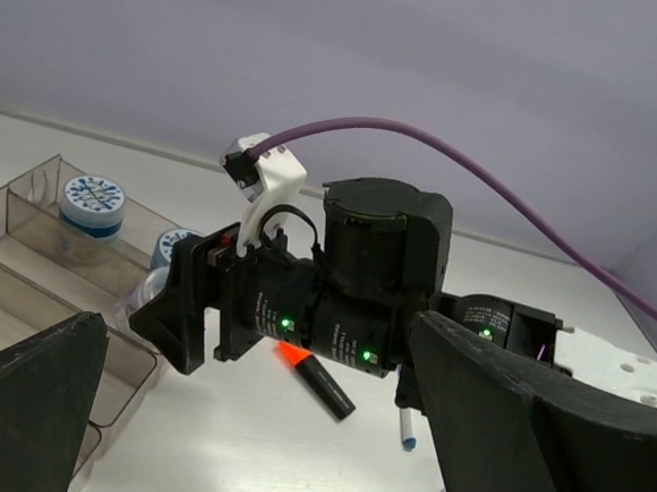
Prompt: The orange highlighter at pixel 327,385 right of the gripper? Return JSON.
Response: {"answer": true}

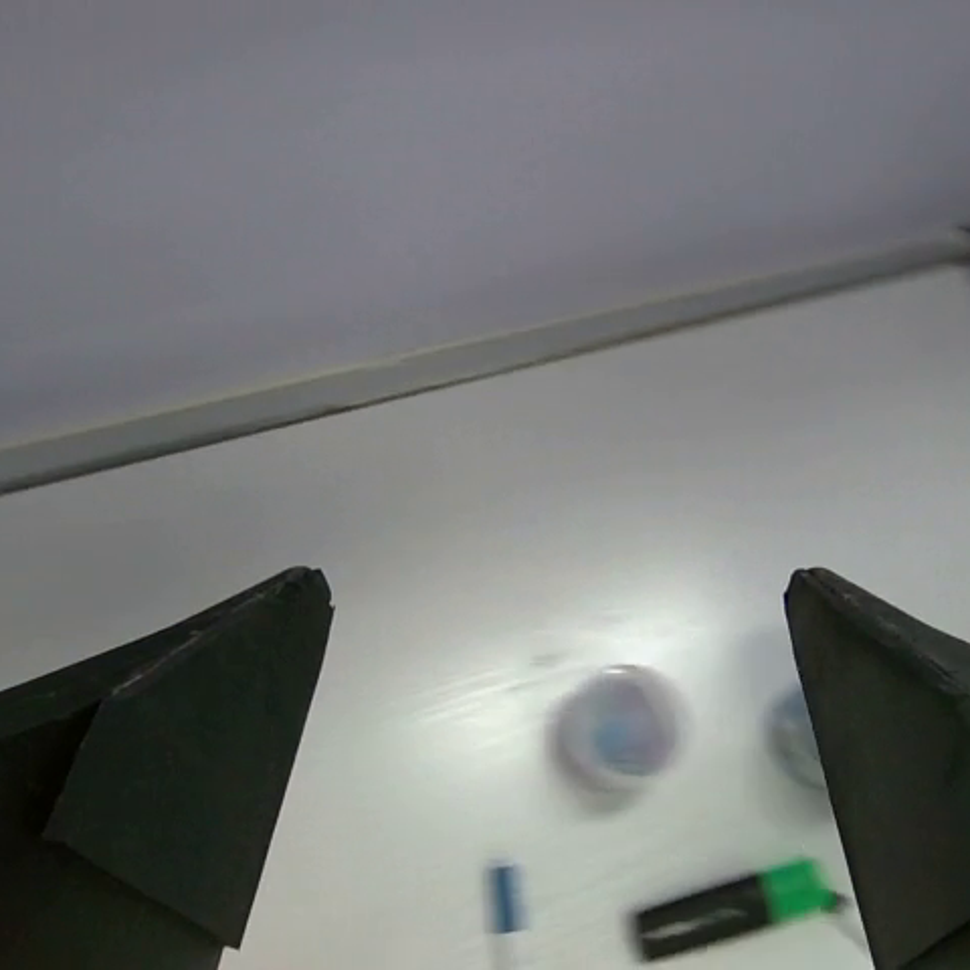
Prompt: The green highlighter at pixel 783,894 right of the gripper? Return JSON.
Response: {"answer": true}

